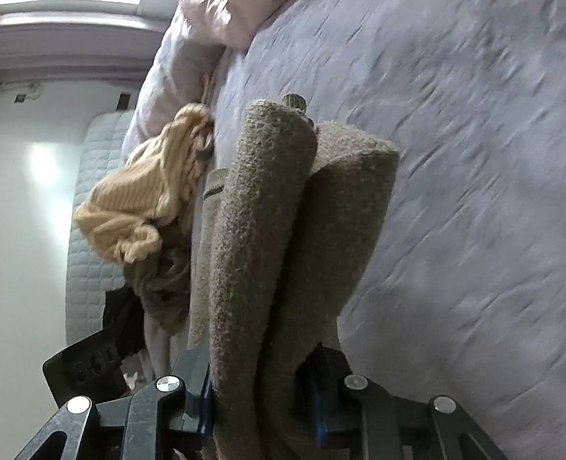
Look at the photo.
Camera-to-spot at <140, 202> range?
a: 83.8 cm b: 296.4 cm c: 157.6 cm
a
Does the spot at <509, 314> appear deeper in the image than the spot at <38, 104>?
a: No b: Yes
a
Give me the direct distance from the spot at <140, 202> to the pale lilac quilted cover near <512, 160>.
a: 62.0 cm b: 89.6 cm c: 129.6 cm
b
